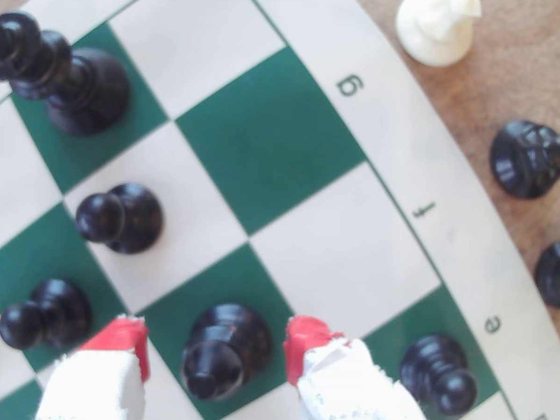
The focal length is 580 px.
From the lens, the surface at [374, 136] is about 148 mm away.
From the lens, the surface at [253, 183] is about 149 mm away.
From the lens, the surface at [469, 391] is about 116 mm away.
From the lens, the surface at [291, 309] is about 147 mm away.
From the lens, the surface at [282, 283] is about 148 mm away.
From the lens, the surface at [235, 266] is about 148 mm away.
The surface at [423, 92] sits 148 mm from the camera.
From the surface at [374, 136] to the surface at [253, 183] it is 34 mm.
